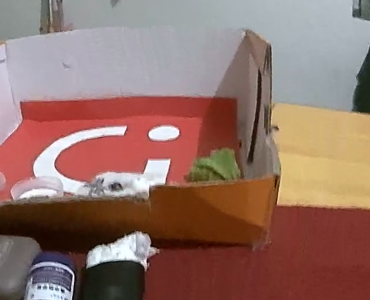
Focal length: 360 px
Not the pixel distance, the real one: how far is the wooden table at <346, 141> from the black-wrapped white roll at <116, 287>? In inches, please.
12.7
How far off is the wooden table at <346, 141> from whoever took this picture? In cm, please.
38.4
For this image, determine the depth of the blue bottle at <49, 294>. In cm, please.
15.0
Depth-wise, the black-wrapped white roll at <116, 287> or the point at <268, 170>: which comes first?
black-wrapped white roll at <116, 287>
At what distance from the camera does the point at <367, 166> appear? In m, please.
0.335
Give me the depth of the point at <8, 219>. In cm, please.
20.4
